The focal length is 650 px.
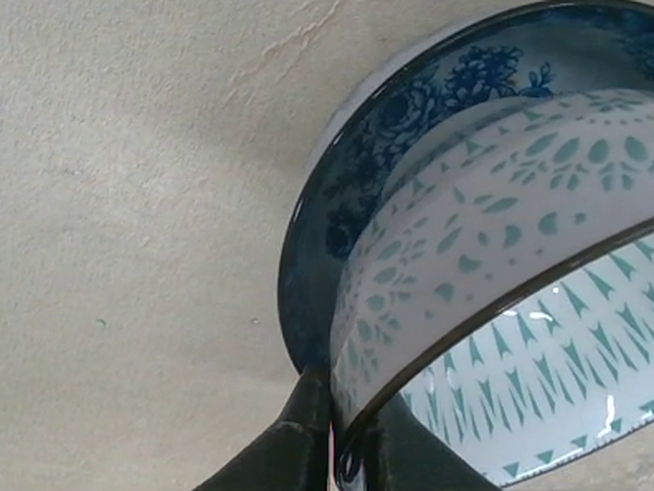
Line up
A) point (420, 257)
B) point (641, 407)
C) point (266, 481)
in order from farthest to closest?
point (641, 407)
point (420, 257)
point (266, 481)

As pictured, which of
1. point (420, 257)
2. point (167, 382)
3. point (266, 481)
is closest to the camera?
point (266, 481)

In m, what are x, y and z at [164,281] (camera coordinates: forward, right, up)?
(0.198, -0.049, -0.011)

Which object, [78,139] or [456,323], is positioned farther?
[78,139]

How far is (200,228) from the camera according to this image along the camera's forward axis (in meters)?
0.192

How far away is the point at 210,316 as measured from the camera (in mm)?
208

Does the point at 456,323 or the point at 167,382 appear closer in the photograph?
the point at 456,323

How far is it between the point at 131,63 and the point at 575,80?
104 millimetres

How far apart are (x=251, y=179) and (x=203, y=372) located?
72 millimetres

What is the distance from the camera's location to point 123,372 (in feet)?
0.695

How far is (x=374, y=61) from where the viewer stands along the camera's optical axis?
177 mm

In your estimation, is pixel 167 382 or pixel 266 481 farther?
pixel 167 382

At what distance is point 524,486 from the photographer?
0.298 meters

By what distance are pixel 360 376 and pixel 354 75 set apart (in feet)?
0.324

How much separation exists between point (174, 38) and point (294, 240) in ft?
0.217

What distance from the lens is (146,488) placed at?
24.0cm

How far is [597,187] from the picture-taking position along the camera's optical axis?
0.094 m

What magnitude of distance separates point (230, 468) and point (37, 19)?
12.0 centimetres

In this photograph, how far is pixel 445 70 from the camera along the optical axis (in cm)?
12.0

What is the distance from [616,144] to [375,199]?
0.156 feet

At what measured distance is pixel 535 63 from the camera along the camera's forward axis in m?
0.123

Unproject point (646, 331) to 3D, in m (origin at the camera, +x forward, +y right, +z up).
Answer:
(0.162, 0.082, -0.022)

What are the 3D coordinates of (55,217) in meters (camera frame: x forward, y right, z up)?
(0.181, -0.074, 0.007)
